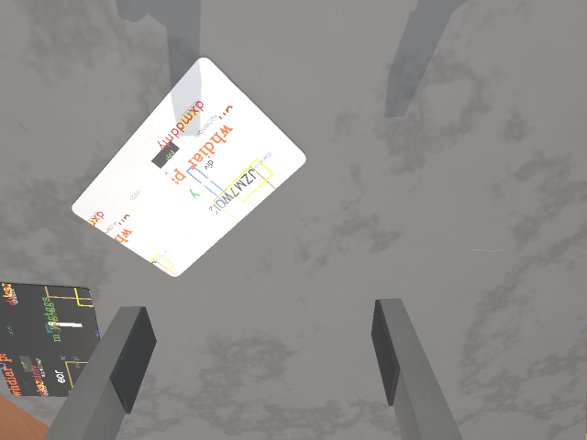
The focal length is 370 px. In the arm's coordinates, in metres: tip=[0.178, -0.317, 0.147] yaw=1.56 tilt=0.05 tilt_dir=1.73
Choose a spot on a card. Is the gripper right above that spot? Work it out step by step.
Card: at (190, 171)
Going straight down, the gripper lands at: (263, 216)
Offset right in the image ~ -0.028 m
Offset up in the image ~ 0.024 m
Image right, in the arm's axes = (cos(yaw), sin(yaw)) = (cos(1.56), sin(1.56)) = (0.011, 1.000)
Image up, in the arm's axes = (-sin(yaw), cos(yaw)) = (-1.000, 0.011)
Move = offset right * image right + offset up * image up = -0.028 * (0.011, 1.000) + 0.024 * (-1.000, 0.011) = (-0.024, -0.028) m
Goal = tip + move = (0.178, -0.317) + (-0.024, -0.028) = (0.154, -0.345) m
Length of the move = sqrt((-0.024)**2 + (-0.028)**2) = 0.037 m
Lined up (within 0.02 m)? 0.037 >= 0.02, so no
